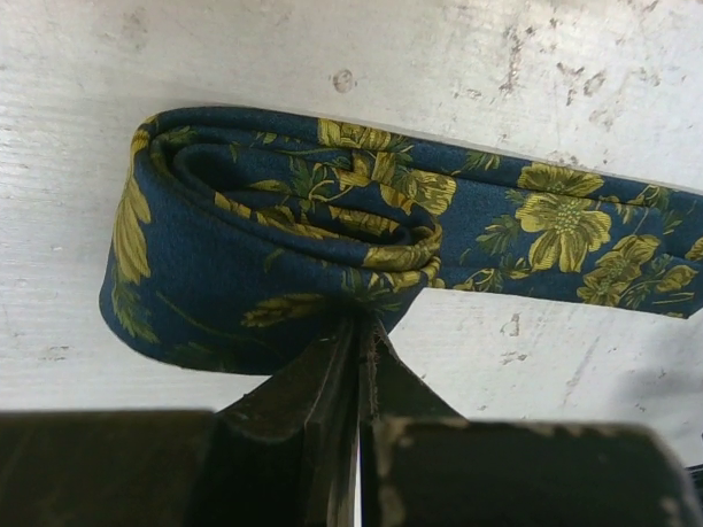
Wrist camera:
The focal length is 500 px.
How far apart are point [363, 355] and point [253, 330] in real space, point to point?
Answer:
My estimate is 3.0 centimeters.
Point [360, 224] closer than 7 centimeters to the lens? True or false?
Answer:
false
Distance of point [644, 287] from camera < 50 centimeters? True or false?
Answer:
true
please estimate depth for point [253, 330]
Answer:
It's about 12.5 centimeters away.
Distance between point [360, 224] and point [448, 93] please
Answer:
Best guess: 5.7 centimeters.
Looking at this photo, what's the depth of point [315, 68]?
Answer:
Approximately 14.9 centimeters.
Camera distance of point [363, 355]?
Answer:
The depth is 11.3 centimeters.
